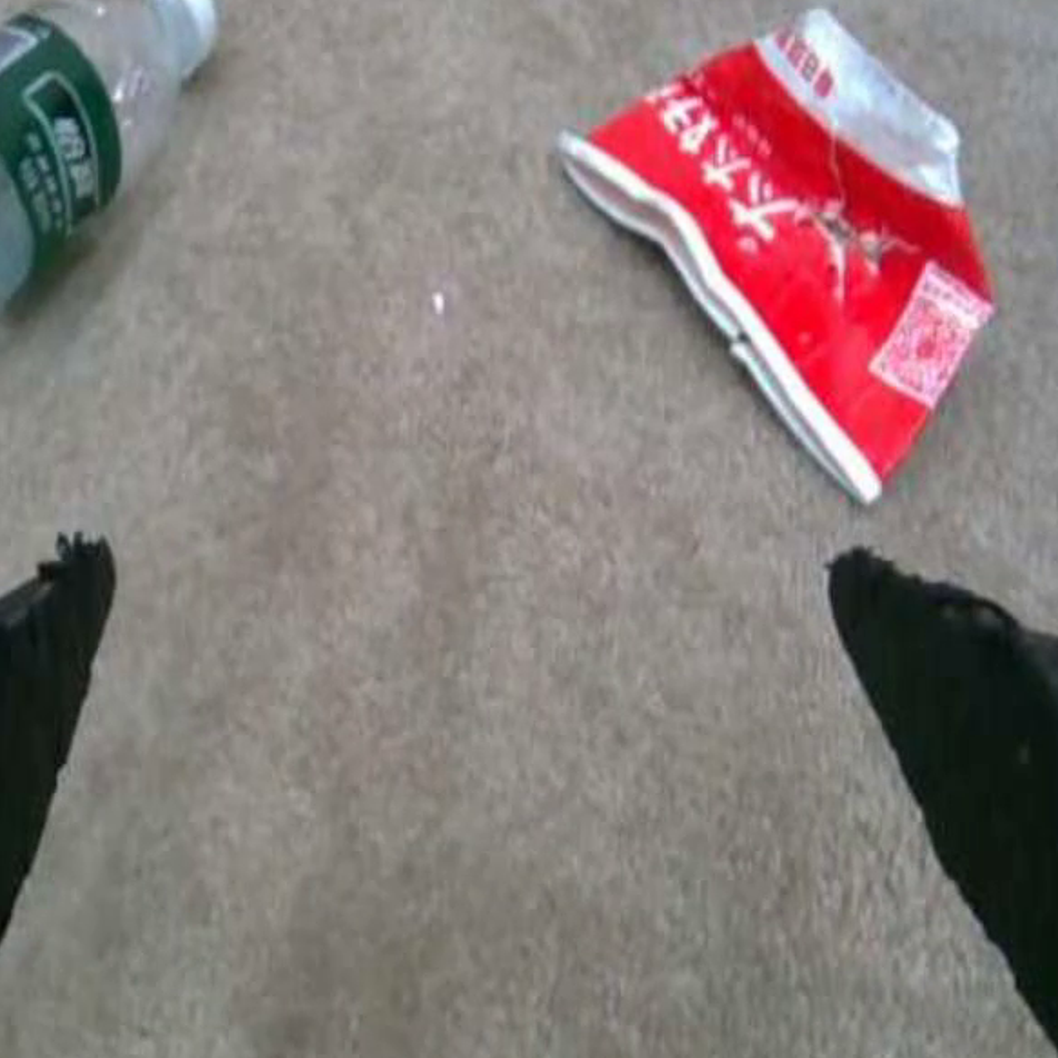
Prompt: Camera distance of the red-and-white packet?
A) 20 cm B) 35 cm
Response: B

Prompt: How long is the red-and-white packet in reality?
A) 32 cm B) 7 cm C) 70 cm D) 15 cm
Response: D

